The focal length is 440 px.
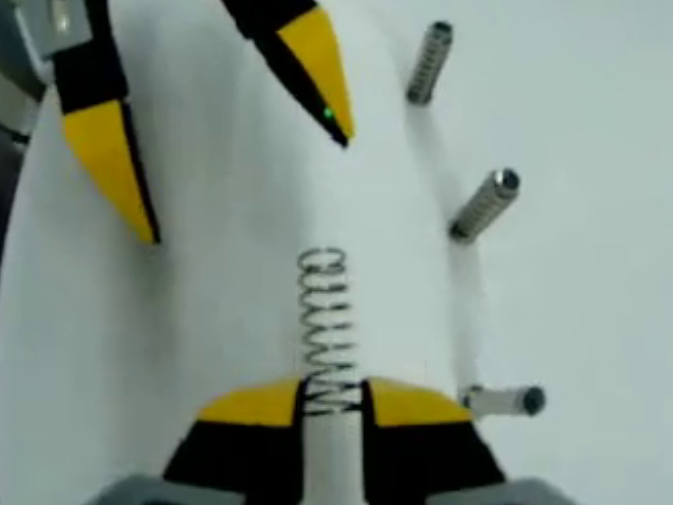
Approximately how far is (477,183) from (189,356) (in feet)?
0.569

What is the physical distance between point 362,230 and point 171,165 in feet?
0.349

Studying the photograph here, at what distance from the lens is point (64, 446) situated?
6.43 inches

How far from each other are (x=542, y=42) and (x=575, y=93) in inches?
2.03

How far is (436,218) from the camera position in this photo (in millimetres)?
220

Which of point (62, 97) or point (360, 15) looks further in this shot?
point (360, 15)

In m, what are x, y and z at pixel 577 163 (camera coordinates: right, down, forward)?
(0.155, -0.052, 0.242)

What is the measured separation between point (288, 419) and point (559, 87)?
0.286m

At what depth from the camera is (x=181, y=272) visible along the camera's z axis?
0.198 m

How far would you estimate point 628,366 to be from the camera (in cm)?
20.2

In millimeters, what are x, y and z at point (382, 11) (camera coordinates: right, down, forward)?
(33, -168, 269)

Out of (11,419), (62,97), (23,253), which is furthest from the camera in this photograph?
(23,253)

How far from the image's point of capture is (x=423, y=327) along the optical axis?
0.662 feet

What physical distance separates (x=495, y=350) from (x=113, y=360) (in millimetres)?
182

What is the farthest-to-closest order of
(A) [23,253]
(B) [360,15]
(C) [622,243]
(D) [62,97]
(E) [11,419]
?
(B) [360,15] → (C) [622,243] → (A) [23,253] → (E) [11,419] → (D) [62,97]

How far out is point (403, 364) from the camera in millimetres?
194

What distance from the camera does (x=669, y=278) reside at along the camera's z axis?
0.222m

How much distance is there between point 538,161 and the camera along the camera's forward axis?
0.785 feet

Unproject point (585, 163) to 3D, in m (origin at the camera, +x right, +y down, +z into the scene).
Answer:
(0.162, -0.052, 0.243)

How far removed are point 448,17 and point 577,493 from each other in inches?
12.64

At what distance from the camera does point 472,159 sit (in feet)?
0.771

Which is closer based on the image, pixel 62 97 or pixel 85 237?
pixel 62 97

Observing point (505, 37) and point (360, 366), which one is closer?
point (360, 366)
